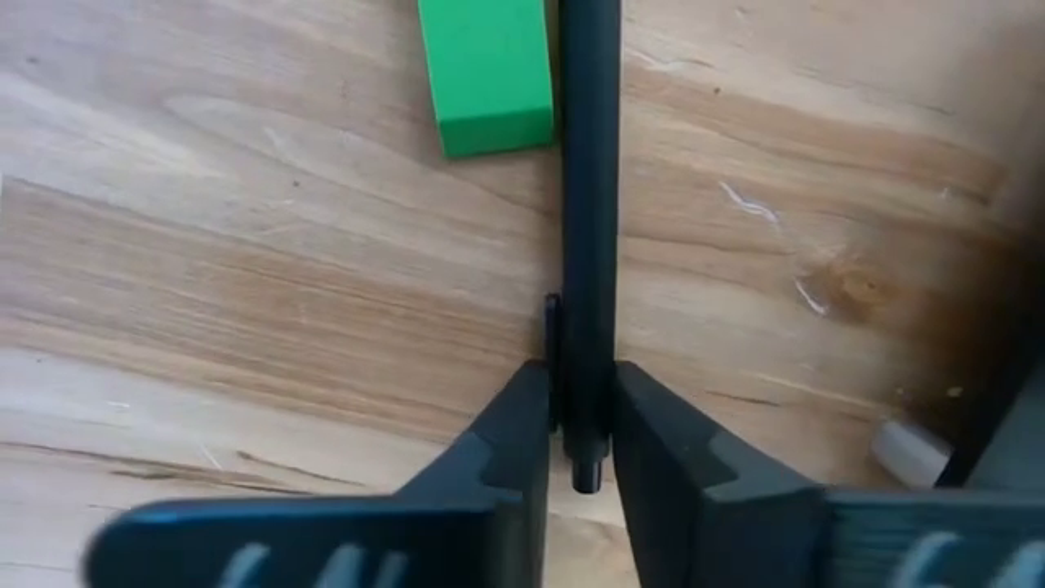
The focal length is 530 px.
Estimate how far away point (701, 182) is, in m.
0.096
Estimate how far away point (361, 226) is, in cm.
9.2
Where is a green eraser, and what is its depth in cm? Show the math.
Pixel: (485, 71)
Edge pixels: (428, 79), (551, 79)
Apparent span = 551 - 428 = 123 px
True span ≈ 1.9 cm
Distance = focal length × true span / apparent span = 530 × 1.9 / 123 = 8.2 cm
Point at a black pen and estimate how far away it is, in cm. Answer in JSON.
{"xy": [588, 196], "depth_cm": 8.9}
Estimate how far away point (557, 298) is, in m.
0.099
